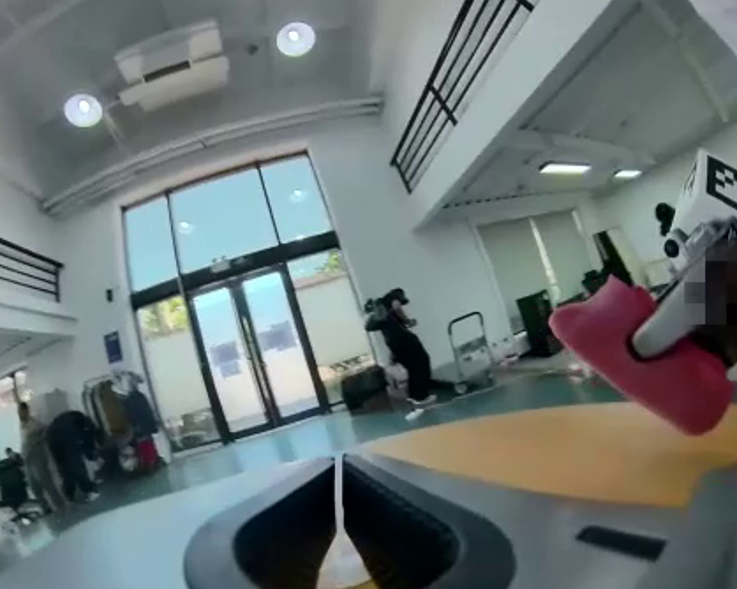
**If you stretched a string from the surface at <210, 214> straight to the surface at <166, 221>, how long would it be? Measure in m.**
0.72

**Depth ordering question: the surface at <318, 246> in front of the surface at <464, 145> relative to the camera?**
No

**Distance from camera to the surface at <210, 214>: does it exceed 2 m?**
Yes

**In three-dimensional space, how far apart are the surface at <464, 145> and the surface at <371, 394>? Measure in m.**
3.33

